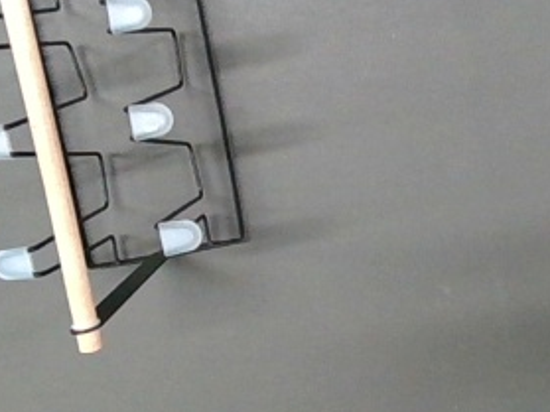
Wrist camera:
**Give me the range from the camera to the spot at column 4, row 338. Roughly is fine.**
The camera is separated from the spot at column 4, row 338 by 67 centimeters.

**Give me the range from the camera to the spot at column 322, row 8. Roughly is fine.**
The camera is separated from the spot at column 322, row 8 by 59 centimeters.

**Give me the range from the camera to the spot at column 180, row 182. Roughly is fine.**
The camera is separated from the spot at column 180, row 182 by 63 centimeters.

